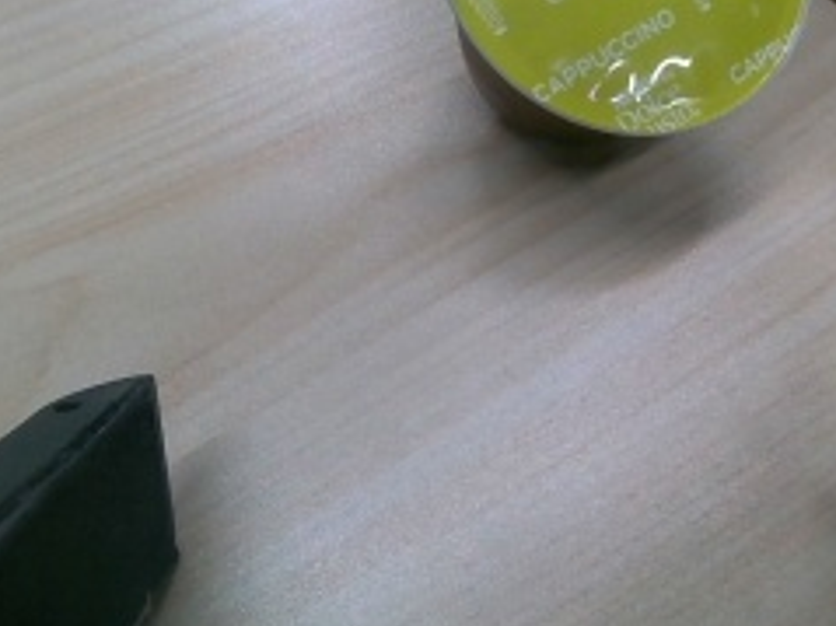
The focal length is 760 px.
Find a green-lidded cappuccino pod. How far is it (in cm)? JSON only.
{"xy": [631, 33], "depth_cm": 10.2}
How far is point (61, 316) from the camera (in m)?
0.118
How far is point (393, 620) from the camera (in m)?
0.099
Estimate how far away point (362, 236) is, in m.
0.125
